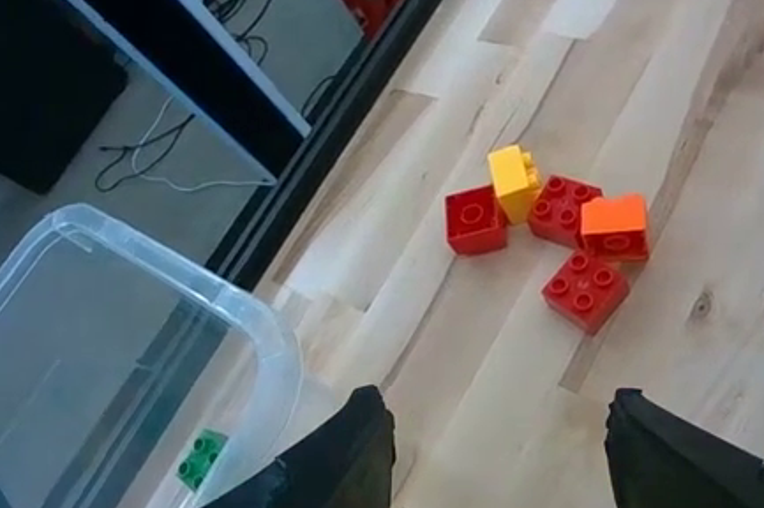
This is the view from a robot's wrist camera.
Input: From the gripper's perspective, how far above or below its aim is the yellow block at (517, 184)?
Output: Up: 1.5 cm
Input: Shift the hand to face the orange block at (614, 217): how much over and up or down?
Output: Right: 7.3 cm, then up: 0.2 cm
Input: Figure out whether the yellow block at (517, 184) lies left or right of the hand.
Output: Right
Input: Hey, is the hand aimed at the red block at (588, 288) to within about 4 cm? Answer yes or no.
Output: No
